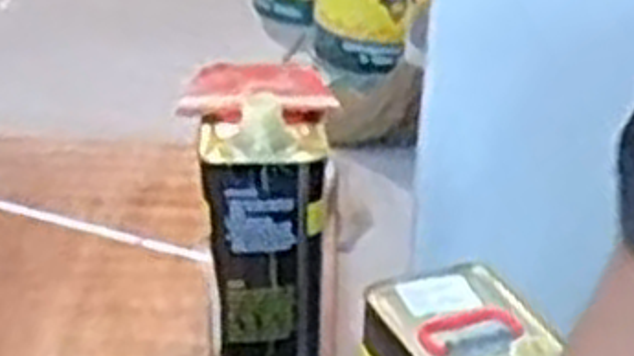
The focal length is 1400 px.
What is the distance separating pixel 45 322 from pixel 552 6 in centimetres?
49.4

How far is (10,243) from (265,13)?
0.618 metres

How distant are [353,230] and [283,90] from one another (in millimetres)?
380

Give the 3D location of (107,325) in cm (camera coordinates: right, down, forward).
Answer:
(-17.4, 12.3, 118.8)

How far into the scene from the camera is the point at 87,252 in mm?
1276

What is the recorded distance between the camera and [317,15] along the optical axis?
173.8 cm

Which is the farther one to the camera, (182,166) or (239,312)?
(182,166)

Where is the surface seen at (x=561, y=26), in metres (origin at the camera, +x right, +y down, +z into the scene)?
(0.199, -0.124, 1.128)

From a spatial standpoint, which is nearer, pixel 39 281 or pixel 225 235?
pixel 225 235

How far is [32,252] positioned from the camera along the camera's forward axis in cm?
127.7

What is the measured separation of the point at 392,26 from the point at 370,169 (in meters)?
0.289

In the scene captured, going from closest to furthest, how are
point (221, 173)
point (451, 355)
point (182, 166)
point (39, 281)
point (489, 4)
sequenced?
point (451, 355) → point (221, 173) → point (489, 4) → point (39, 281) → point (182, 166)

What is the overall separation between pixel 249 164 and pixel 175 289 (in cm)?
32.2

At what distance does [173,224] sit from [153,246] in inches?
1.66

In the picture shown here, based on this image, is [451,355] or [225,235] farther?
[225,235]

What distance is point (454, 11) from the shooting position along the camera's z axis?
110.2 centimetres

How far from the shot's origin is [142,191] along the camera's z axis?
1.373 metres

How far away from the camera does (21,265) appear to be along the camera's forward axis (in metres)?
1.259

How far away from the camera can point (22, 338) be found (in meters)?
1.166

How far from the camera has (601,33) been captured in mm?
1136

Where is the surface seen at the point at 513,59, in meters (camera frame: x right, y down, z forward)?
(0.159, -0.096, 1.127)

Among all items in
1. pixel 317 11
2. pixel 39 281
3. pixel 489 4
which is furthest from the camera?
pixel 317 11

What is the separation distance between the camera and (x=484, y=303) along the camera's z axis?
0.821m
